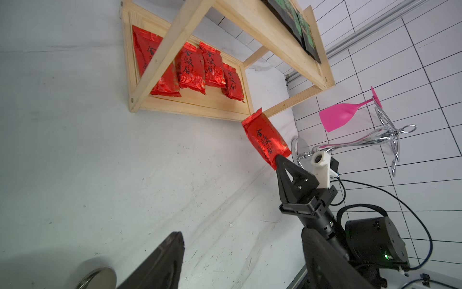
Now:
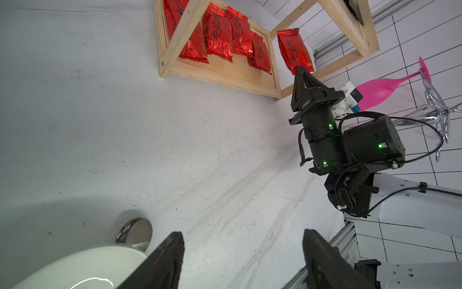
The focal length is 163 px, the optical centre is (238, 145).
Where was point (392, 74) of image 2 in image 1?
[352, 98]
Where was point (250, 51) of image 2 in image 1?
[223, 83]
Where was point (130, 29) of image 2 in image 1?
[98, 67]
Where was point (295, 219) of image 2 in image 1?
[274, 242]
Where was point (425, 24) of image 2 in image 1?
[374, 58]
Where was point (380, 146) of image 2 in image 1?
moved
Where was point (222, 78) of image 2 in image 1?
[195, 109]
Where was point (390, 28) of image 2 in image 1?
[347, 59]
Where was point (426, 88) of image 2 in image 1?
[378, 114]
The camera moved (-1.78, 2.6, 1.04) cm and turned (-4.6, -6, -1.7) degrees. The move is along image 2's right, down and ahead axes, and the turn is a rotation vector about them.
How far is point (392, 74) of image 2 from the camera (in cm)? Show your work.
Same point in image 1: (352, 98)
Lens distortion: small
Corrected for the turn = (352, 98) rotated by (4.6, 6, 1.7) degrees = (385, 83)
Disparity in y = 83 − 74 = 9 px, too small to triangulate
Depth ≈ 58.3 cm
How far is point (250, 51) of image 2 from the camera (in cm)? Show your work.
Same point in image 1: (223, 83)
Lens distortion: small, but non-square pixels can throw off triangulation
Depth ≈ 34.8 cm
